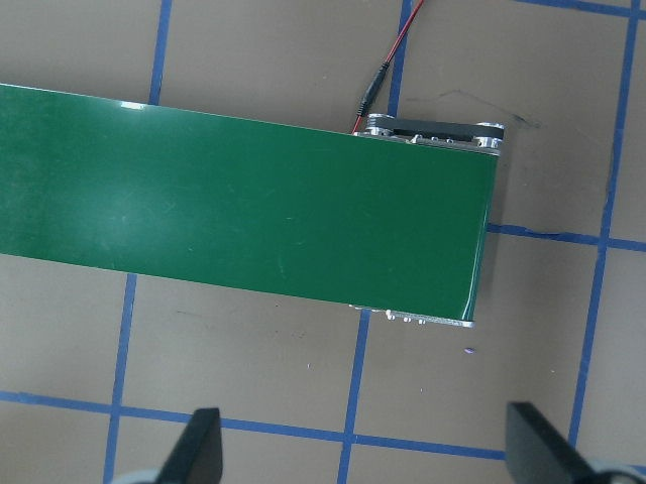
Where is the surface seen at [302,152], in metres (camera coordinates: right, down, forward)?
(-0.022, -0.078, 0.409)

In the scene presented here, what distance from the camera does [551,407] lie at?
494mm

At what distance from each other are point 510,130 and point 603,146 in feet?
0.326

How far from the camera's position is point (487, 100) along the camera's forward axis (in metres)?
0.481

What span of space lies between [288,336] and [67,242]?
225 mm

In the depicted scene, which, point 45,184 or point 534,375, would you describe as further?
point 534,375

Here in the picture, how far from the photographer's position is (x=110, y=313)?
482 mm

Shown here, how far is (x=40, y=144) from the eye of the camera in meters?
0.406

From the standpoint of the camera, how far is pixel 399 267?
1.364 ft

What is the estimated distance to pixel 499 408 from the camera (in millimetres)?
493

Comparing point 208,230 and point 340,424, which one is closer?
point 208,230

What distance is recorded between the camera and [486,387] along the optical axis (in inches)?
19.37

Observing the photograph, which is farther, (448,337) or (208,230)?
(448,337)

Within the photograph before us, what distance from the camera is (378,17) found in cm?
47.5

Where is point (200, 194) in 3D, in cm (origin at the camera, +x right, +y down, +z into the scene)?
(-11.1, -4.2, 41.0)

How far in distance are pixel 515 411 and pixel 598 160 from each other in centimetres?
43.5

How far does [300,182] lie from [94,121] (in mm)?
186

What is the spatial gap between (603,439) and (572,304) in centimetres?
15.0

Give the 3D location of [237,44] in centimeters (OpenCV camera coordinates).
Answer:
(-9.1, -20.0, 47.4)

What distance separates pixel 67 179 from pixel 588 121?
51.0cm

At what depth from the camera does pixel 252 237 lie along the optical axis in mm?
413
